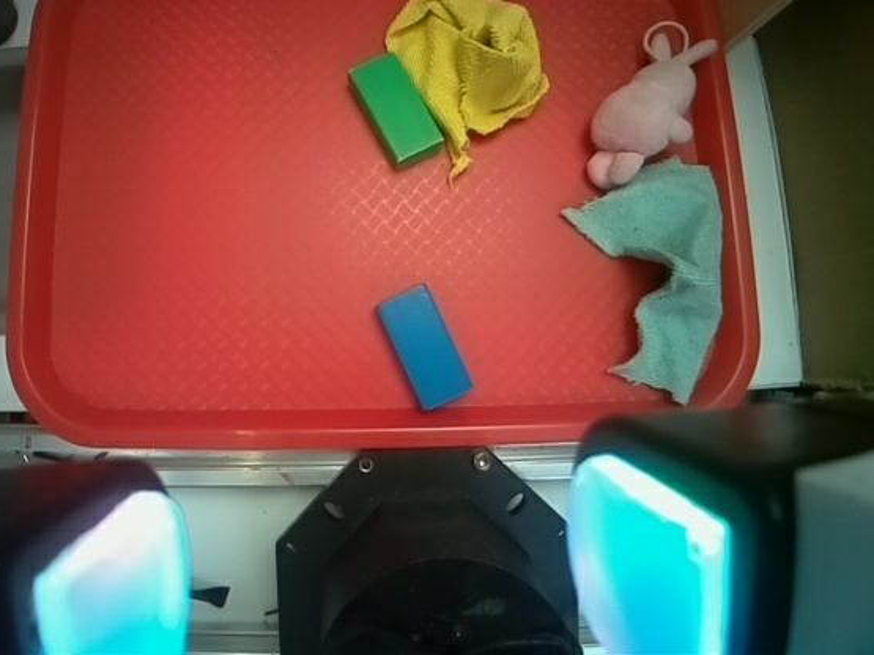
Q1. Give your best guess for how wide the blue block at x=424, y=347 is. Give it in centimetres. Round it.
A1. ~3cm

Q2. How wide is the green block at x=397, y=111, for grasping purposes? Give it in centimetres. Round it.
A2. ~3cm

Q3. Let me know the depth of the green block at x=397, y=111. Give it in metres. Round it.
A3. ~0.29m

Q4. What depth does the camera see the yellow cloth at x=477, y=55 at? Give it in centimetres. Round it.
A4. ~28cm

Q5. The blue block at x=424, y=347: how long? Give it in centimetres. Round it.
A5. ~6cm

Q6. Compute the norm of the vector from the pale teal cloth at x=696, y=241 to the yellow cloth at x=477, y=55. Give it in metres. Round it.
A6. ~0.15m

